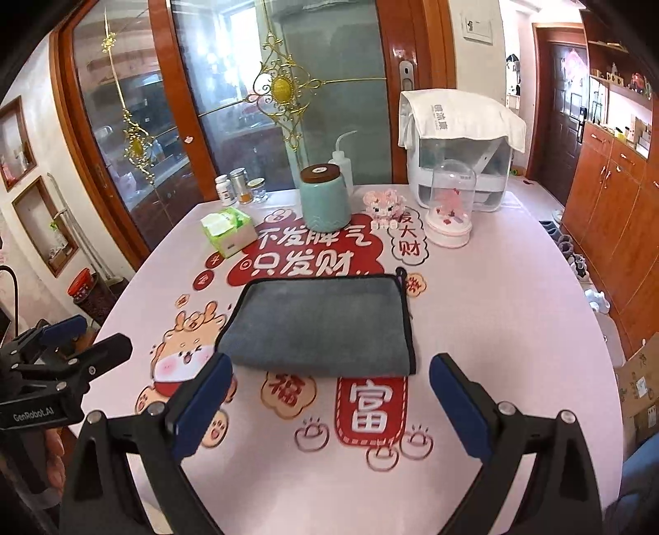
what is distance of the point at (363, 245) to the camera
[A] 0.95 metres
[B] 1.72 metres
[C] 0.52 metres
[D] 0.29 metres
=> [C] 0.52 metres
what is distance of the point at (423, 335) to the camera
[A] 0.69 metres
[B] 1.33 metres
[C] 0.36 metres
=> [C] 0.36 metres
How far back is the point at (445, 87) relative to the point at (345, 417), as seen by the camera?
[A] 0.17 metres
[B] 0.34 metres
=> [A] 0.17 metres
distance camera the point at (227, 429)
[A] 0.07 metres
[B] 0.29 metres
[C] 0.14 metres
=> [B] 0.29 metres
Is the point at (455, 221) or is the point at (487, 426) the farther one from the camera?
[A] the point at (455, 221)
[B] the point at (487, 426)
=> [A] the point at (455, 221)
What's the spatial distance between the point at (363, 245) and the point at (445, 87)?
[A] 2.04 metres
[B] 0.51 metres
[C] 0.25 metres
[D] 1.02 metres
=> [B] 0.51 metres
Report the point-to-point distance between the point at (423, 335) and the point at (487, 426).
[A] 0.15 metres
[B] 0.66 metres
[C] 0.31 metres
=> [C] 0.31 metres
